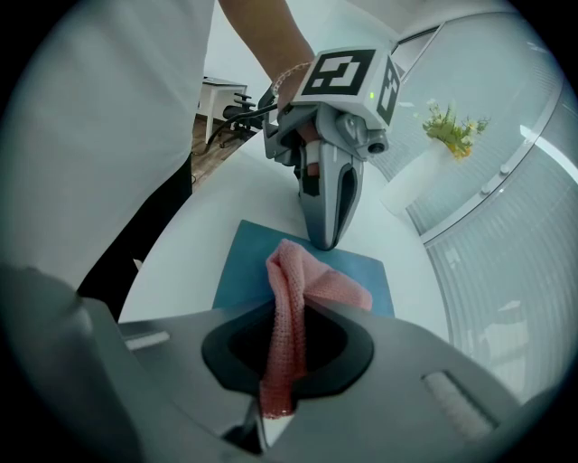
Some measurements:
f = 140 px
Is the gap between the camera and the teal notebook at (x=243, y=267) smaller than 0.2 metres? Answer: yes
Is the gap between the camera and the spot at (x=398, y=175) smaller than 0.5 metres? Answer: yes
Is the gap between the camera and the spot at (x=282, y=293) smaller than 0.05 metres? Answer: no
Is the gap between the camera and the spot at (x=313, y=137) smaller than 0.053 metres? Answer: no
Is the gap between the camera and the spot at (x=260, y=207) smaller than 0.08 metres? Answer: no
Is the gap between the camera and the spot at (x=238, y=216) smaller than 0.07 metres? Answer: no
